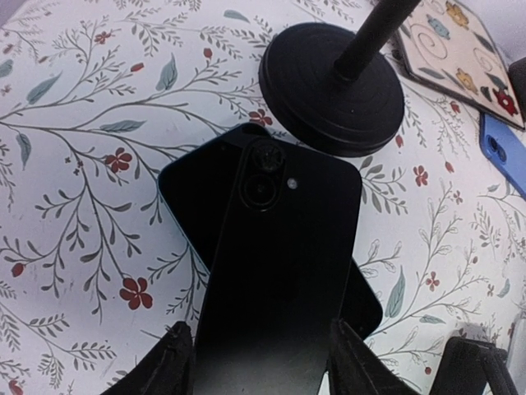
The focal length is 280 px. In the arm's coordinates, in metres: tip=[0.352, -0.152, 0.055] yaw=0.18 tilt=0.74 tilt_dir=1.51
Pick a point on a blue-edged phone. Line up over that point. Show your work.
Blue-edged phone: pixel (501, 146)
Spot straight below the gripper: (246, 319)
Offset right in the picture ≈ 0.270 m
Offset up in the picture ≈ 0.132 m
Picture right, in the arm's axes = (cos(yaw), sin(yaw)) = (cos(0.18), sin(0.18)) = (0.984, 0.179)
Picture up, in the arm's axes = (-sin(yaw), cos(yaw)) = (-0.179, 0.984)
Move = offset right × picture right + offset up × picture up = 0.270 × (0.984, 0.179) + 0.132 × (-0.179, 0.984) = (0.242, 0.178) m
Target = tip + move = (0.352, -0.152) + (0.242, 0.178) = (0.594, 0.026) m
Distance to move = √(0.242² + 0.178²) = 0.300 m
Lined up already (within 0.02 m)? 0.300 ≥ 0.02, so no
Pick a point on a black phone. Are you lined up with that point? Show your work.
Black phone: pixel (282, 267)
Spot straight below the gripper: (246, 319)
Offset right in the picture ≈ 0.018 m
Offset up in the picture ≈ 0.025 m
Picture right, in the arm's axes = (cos(yaw), sin(yaw)) = (cos(0.18), sin(0.18)) = (0.984, 0.179)
Picture up, in the arm's axes = (-sin(yaw), cos(yaw)) = (-0.179, 0.984)
Move = offset right × picture right + offset up × picture up = 0.018 × (0.984, 0.179) + 0.025 × (-0.179, 0.984) = (0.013, 0.028) m
Target = tip + move = (0.352, -0.152) + (0.013, 0.028) = (0.365, -0.124) m
Distance to move = √(0.013² + 0.028²) = 0.031 m
Lined up (within 0.02 m)? 0.031 ≥ 0.02, so no
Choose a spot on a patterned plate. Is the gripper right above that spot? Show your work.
Patterned plate: pixel (452, 55)
Spot straight below the gripper: (246, 319)
Offset right in the picture ≈ 0.223 m
Offset up in the picture ≈ 0.234 m
Picture right, in the arm's axes = (cos(yaw), sin(yaw)) = (cos(0.18), sin(0.18)) = (0.984, 0.179)
Picture up, in the arm's axes = (-sin(yaw), cos(yaw)) = (-0.179, 0.984)
Move = offset right × picture right + offset up × picture up = 0.223 × (0.984, 0.179) + 0.234 × (-0.179, 0.984) = (0.178, 0.270) m
Target = tip + move = (0.352, -0.152) + (0.178, 0.270) = (0.530, 0.118) m
Distance to move = √(0.178² + 0.270²) = 0.323 m
Lined up (within 0.02 m)? 0.323 ≥ 0.02, so no
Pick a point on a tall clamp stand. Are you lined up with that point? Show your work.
Tall clamp stand: pixel (331, 90)
Spot straight below the gripper: (246, 319)
Offset right in the picture ≈ 0.054 m
Offset up in the picture ≈ 0.135 m
Picture right, in the arm's axes = (cos(yaw), sin(yaw)) = (cos(0.18), sin(0.18)) = (0.984, 0.179)
Picture up, in the arm's axes = (-sin(yaw), cos(yaw)) = (-0.179, 0.984)
Move = offset right × picture right + offset up × picture up = 0.054 × (0.984, 0.179) + 0.135 × (-0.179, 0.984) = (0.029, 0.143) m
Target = tip + move = (0.352, -0.152) + (0.029, 0.143) = (0.381, -0.009) m
Distance to move = √(0.029² + 0.143²) = 0.146 m
Lined up (within 0.02 m)? 0.146 ≥ 0.02, so no
